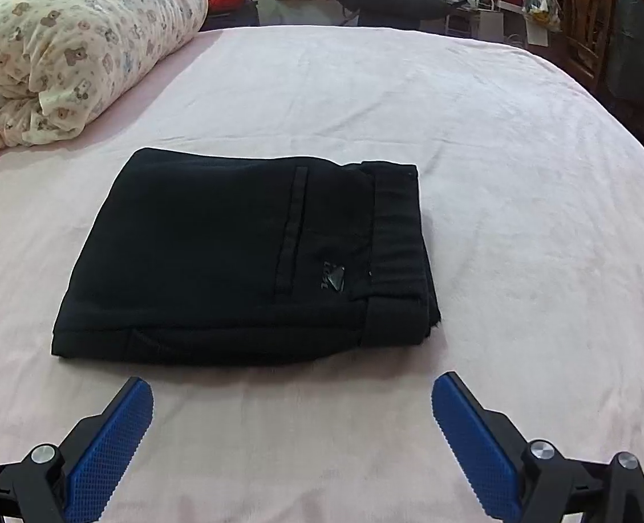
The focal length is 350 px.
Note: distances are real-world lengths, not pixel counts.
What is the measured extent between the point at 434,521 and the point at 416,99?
58.1 cm

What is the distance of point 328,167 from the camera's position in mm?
321

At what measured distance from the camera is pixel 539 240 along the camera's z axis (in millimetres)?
336

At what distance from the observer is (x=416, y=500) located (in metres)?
0.187

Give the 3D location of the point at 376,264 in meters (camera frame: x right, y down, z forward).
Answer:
(0.042, 0.002, 0.268)

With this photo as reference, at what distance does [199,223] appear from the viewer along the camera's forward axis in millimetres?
298

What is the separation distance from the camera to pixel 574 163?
43.9 cm

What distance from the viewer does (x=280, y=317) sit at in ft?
0.761

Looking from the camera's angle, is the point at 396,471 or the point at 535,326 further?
the point at 535,326

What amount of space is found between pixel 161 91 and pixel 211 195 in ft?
1.502

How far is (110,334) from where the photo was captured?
0.228 meters

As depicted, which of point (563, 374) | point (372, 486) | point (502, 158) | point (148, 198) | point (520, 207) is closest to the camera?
point (372, 486)

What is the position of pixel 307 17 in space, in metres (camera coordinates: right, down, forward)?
(-0.053, -1.523, 1.795)

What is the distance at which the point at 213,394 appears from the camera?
0.237 metres

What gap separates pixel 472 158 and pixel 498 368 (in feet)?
0.965

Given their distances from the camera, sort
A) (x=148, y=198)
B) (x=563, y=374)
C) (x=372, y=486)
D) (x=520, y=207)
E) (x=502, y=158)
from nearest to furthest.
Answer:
(x=372, y=486) → (x=563, y=374) → (x=148, y=198) → (x=520, y=207) → (x=502, y=158)

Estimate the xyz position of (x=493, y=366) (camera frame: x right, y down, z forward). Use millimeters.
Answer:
(140, 82, 249)

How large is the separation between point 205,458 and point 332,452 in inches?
3.49

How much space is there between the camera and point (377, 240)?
11.12 inches

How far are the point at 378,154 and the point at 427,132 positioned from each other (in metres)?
0.102

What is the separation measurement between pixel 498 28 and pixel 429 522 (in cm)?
202.0

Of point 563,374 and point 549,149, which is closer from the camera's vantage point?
point 563,374

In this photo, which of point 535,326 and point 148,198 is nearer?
point 535,326
